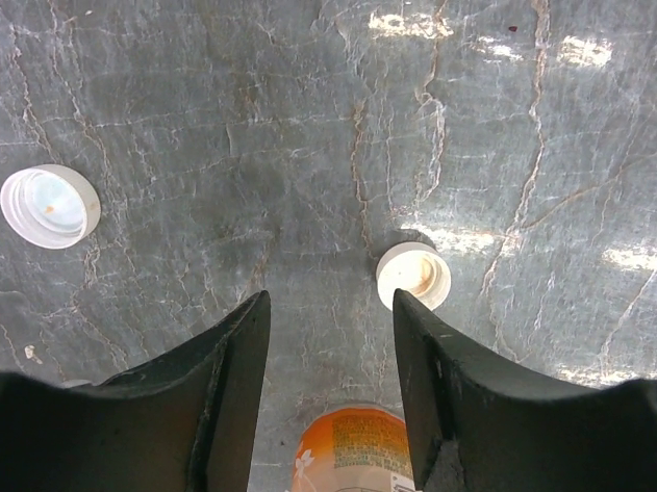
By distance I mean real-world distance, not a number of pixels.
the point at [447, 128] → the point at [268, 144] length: 69 mm
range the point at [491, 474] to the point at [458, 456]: 15 mm
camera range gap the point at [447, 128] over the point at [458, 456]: 76 mm
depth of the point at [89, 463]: 49 mm
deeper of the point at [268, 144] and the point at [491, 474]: the point at [268, 144]
